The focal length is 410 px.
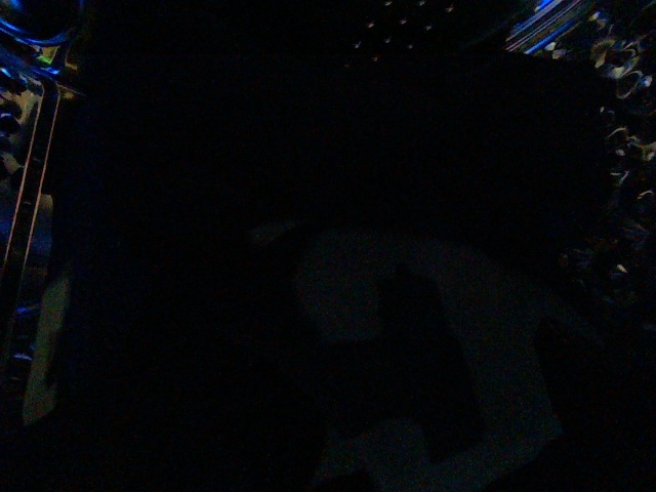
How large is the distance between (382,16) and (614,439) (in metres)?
0.33

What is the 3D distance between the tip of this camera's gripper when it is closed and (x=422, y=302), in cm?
9.2

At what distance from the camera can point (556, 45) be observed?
31.9 cm

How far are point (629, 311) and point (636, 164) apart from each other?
98 millimetres

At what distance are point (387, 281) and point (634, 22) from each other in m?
0.26

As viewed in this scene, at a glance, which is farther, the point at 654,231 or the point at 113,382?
the point at 654,231

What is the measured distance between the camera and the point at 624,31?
0.28 metres

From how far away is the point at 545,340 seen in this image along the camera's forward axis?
0.10 m

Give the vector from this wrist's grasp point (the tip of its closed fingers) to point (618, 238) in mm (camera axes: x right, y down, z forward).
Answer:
(167, -27, 146)

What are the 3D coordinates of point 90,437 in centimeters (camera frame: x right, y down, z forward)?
(-3.6, 2.8, 6.1)

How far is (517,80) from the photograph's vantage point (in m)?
0.31

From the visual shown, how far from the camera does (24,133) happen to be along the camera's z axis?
0.25m

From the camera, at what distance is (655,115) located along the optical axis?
0.26 meters

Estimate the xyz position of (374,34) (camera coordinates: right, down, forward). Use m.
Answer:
(0.038, -0.175, 0.327)

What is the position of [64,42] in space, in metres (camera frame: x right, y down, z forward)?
(-0.165, -0.131, 0.253)

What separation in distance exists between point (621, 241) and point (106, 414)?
282 millimetres

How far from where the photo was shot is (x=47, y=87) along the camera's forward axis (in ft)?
0.86

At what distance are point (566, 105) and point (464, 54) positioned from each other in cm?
9.4

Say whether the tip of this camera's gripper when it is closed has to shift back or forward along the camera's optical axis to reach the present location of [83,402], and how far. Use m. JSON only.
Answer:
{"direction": "back", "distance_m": 0.030}

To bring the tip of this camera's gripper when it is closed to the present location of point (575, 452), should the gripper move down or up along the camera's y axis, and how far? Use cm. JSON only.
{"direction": "down", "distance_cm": 2.7}

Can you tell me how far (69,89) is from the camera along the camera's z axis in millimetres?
267

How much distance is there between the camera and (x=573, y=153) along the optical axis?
272 millimetres

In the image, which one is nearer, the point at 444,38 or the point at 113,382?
the point at 113,382

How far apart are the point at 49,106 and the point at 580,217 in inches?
13.70

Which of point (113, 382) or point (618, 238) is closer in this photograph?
point (113, 382)

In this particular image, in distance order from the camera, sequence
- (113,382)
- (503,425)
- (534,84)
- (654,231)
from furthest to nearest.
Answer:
(534,84) > (654,231) > (503,425) > (113,382)

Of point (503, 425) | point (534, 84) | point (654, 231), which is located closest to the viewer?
point (503, 425)
